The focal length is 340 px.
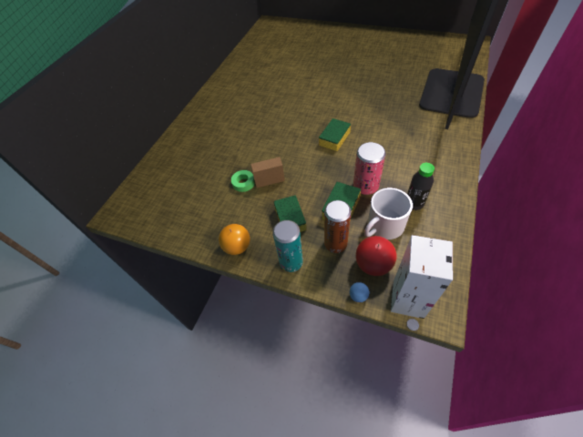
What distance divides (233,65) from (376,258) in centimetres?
95.7

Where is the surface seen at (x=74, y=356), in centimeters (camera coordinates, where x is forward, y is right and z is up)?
(155.3, -100.5, -63.8)

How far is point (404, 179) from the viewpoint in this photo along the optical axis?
2.863 feet

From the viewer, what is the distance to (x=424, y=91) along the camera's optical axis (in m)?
1.06

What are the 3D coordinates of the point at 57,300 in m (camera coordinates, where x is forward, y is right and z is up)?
(1.723, -1.199, -0.423)

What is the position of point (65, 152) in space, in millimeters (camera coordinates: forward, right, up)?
(767, -517, 151)

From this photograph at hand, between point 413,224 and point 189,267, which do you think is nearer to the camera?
point 413,224

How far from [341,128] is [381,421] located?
1126mm

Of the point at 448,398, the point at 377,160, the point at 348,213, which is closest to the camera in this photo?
the point at 348,213

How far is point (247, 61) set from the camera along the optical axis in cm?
126.1

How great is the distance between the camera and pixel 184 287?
1413 millimetres

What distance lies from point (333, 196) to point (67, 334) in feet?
5.09

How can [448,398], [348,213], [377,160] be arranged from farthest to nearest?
[448,398] → [377,160] → [348,213]

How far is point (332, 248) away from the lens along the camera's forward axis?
0.75 meters

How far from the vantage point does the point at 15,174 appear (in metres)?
2.30

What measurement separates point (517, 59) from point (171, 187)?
149.3 cm

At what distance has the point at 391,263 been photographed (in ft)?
2.22

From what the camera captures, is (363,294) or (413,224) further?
(413,224)

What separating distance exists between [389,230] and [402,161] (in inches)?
10.18

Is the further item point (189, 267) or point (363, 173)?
point (189, 267)

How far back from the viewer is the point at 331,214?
2.182 feet

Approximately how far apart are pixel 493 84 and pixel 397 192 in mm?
1166

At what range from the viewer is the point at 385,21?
1311 mm
